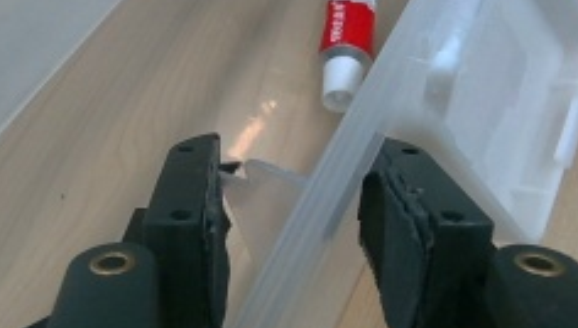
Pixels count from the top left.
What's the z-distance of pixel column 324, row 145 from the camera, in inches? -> 8.0 in
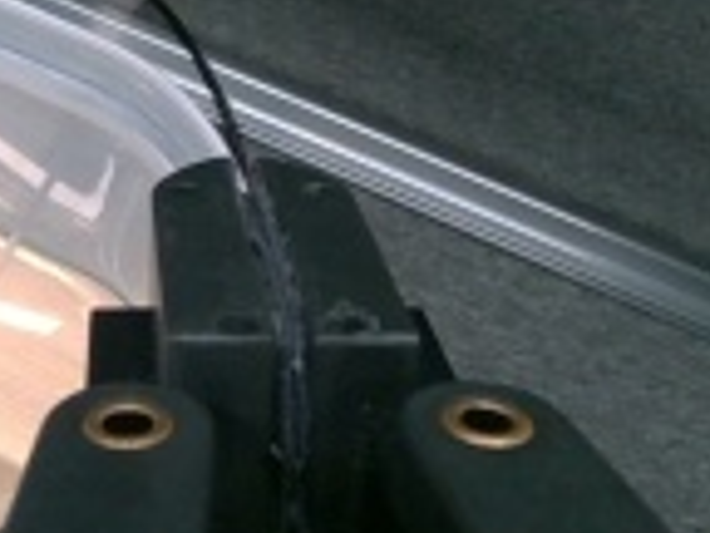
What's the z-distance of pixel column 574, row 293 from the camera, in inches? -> 46.1 in
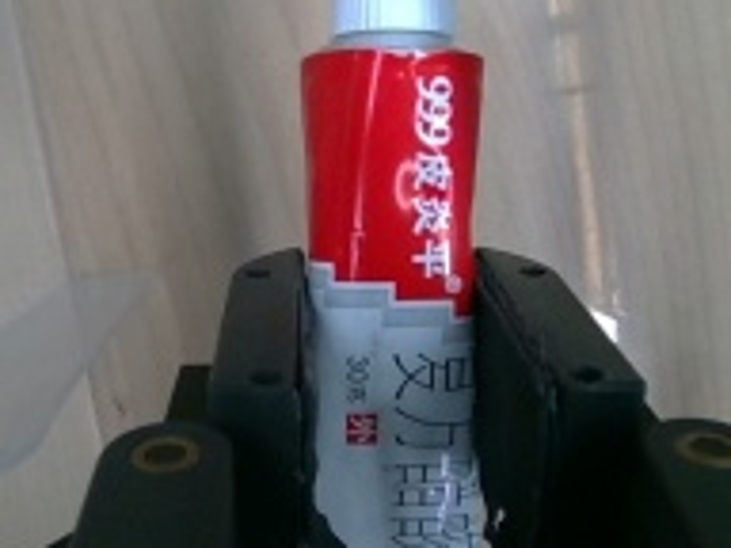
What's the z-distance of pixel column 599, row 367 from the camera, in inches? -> 3.0 in
